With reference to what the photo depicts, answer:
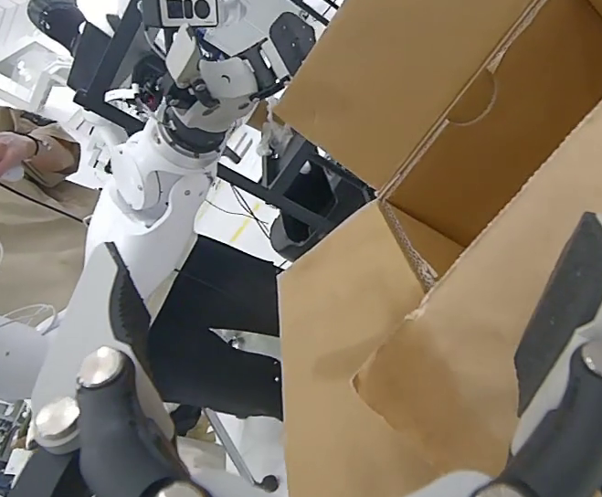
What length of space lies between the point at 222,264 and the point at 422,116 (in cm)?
68.6

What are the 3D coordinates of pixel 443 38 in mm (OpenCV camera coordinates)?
(110, -161, 326)

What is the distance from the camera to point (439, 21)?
1.051 ft

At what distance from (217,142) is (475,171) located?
25.3 cm

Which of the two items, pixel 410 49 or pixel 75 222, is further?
pixel 75 222

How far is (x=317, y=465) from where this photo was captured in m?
0.257

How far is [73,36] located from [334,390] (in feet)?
5.574

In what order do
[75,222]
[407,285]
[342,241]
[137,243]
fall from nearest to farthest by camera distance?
[407,285] < [342,241] < [137,243] < [75,222]

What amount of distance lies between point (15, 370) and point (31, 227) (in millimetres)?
335

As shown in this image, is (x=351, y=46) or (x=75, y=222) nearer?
(x=351, y=46)

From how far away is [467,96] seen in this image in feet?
1.119

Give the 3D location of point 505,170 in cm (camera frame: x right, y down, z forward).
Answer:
(18.5, -6.4, 38.3)

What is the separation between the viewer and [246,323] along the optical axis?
97.7cm

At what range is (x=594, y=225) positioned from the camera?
8.5 cm

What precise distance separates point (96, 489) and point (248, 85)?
0.371 meters

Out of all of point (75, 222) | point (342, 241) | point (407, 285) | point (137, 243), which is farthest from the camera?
point (75, 222)

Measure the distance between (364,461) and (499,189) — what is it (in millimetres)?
272

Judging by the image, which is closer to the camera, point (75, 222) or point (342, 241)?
point (342, 241)

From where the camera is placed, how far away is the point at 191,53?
1.105 ft

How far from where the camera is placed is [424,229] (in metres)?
0.389

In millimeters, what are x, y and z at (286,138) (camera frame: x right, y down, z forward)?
(-35, -199, 860)

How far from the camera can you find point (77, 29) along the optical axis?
5.033 ft

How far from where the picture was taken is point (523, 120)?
0.354 m
